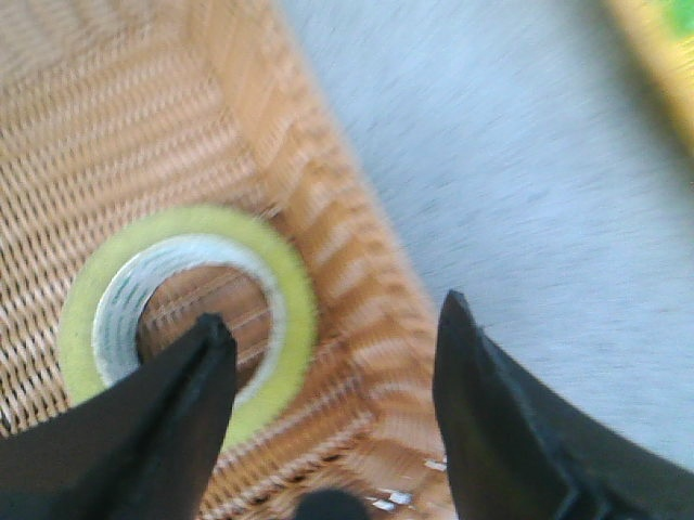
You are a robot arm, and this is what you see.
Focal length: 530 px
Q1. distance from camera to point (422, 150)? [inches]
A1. It's about 13.2 inches away.

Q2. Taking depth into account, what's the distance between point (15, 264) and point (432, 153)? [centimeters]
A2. It comes to 24.8 centimeters.

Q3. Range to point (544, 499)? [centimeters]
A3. About 7.0 centimeters.

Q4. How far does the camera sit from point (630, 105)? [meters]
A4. Its depth is about 0.344 meters.

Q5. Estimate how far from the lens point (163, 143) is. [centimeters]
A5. 31.3 centimeters or so.

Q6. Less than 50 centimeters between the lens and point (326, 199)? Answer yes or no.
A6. yes

